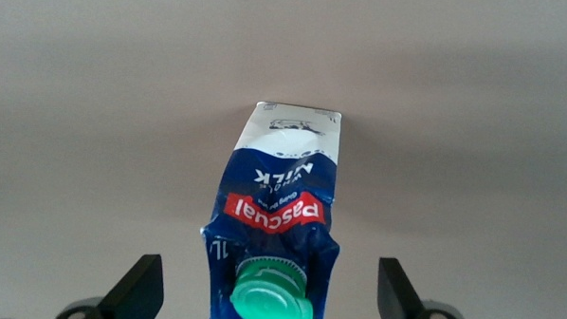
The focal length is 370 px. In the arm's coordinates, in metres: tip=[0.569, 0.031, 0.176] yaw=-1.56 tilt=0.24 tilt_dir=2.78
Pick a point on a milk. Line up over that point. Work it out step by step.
Milk: pixel (277, 216)
Where the gripper would land: (273, 266)
Offset right in the image ≈ 0.000 m
Offset up in the image ≈ 0.014 m
Image right, in the arm's axes = (cos(yaw), sin(yaw)) = (cos(-1.56), sin(-1.56)) = (0.011, -1.000)
Image up, in the arm's axes = (-sin(yaw), cos(yaw)) = (1.000, 0.011)
Move = offset right · image right + offset up · image up = 0.000 · (0.011, -1.000) + 0.014 · (1.000, 0.011) = (0.014, 0.000) m
Target = tip + move = (0.569, 0.031) + (0.014, 0.000) = (0.583, 0.031) m
Length of the move = √(0.014² + 0.000²) = 0.014 m
Lined up already (within 0.02 m)? 0.014 < 0.02, so yes
